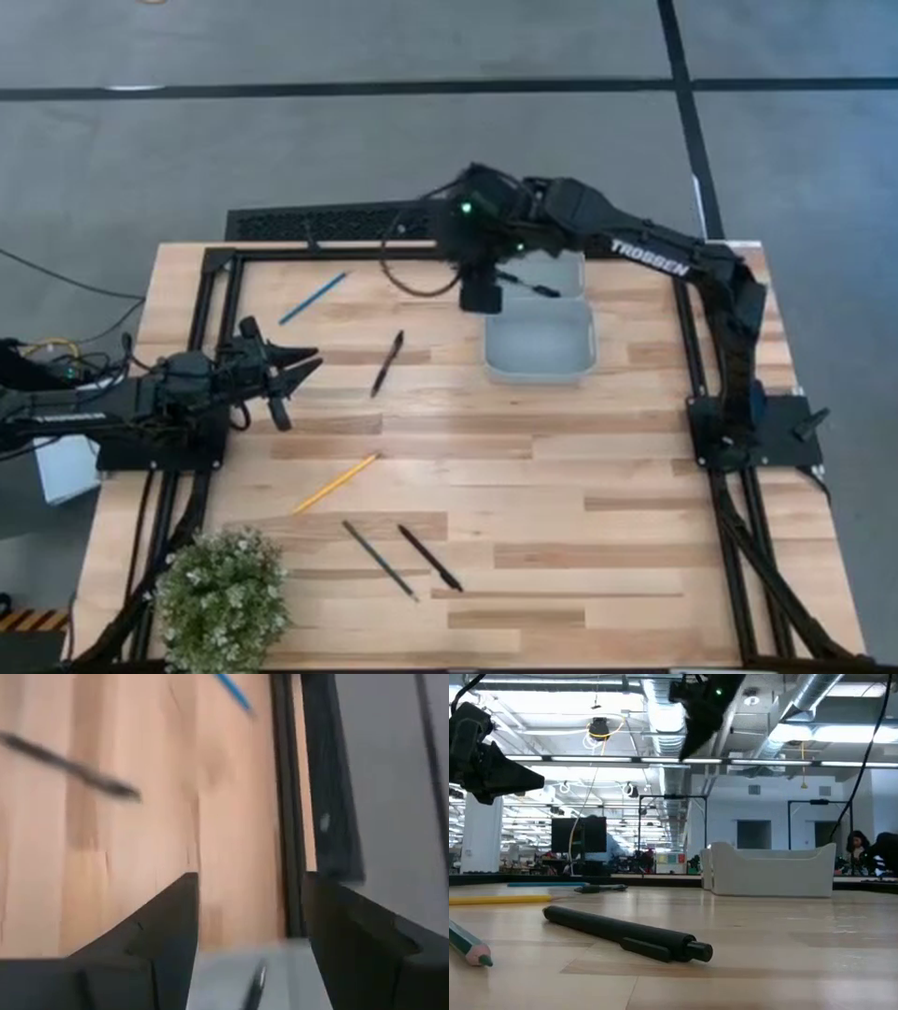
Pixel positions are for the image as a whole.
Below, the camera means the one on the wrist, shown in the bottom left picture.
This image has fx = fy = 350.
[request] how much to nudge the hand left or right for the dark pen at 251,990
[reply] Right 2.4cm.
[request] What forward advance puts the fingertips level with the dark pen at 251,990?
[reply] 17.6cm.
